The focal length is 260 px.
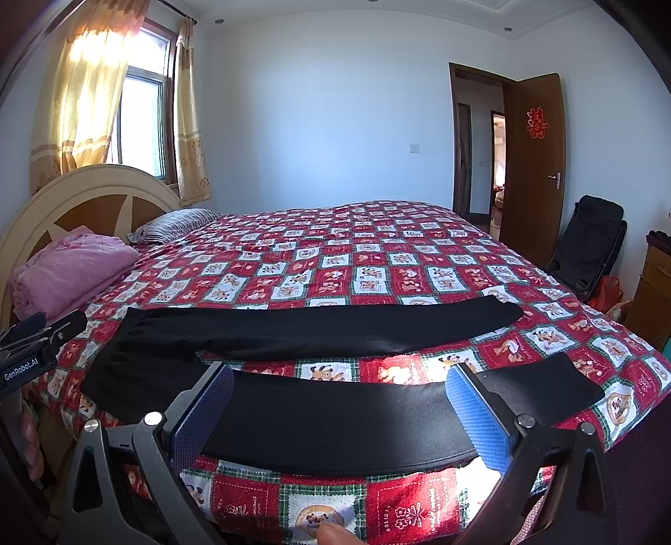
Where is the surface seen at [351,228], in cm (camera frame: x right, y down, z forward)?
(5.5, -25.6, 108.6)

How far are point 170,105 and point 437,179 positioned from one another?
2603mm

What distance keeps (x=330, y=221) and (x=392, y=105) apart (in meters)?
1.707

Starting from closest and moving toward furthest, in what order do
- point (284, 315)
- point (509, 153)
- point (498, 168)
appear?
point (284, 315) → point (509, 153) → point (498, 168)

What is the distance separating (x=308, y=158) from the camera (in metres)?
2.268

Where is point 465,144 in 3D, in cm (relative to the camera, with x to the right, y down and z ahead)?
(209.4, -236.9, 337.9)

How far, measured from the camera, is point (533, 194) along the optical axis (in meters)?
1.938

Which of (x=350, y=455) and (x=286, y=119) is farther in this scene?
(x=286, y=119)

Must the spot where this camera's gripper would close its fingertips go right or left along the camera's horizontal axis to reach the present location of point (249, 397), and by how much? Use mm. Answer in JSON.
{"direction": "left", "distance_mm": 121}

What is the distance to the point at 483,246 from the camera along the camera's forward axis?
0.830m

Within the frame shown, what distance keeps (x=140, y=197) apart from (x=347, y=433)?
5.795ft

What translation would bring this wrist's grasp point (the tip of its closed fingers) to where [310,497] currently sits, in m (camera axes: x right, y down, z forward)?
(-0.032, 0.189, 0.079)

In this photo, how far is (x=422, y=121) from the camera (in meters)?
2.054

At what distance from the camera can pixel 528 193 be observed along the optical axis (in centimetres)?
202.9

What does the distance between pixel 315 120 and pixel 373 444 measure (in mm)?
2575

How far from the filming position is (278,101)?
6.479 feet

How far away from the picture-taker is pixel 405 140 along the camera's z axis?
216.0 cm

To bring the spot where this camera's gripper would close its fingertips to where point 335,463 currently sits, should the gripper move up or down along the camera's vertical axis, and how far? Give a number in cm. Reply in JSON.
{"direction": "down", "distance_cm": 15.6}

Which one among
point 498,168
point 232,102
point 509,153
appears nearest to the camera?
point 232,102

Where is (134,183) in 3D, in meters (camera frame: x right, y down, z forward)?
(-1.275, -0.653, 1.138)

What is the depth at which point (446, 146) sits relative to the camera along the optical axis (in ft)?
7.062

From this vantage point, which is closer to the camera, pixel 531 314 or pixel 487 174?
pixel 531 314

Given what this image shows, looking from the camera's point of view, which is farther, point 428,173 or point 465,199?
point 465,199

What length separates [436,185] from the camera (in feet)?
7.704

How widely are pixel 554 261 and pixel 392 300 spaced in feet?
6.822

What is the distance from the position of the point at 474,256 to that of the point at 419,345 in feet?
1.650

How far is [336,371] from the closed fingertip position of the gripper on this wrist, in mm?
246
